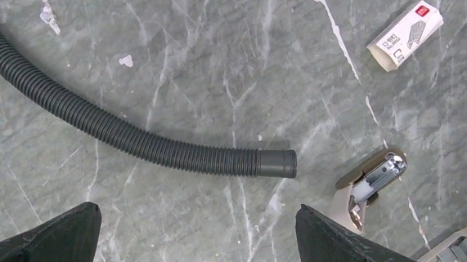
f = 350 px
**Question:** Give your best guess for how wide the small white staple box is.
A: 0.086 m B: 0.031 m C: 0.051 m
**Answer:** B: 0.031 m

**Question:** Need depth of the small white staple box from the camera.
A: 0.080 m B: 0.042 m C: 0.289 m D: 0.152 m
**Answer:** C: 0.289 m

**Question:** Compute the depth of the black corrugated hose in camera coordinates.
A: 0.296 m B: 0.460 m
**Answer:** A: 0.296 m

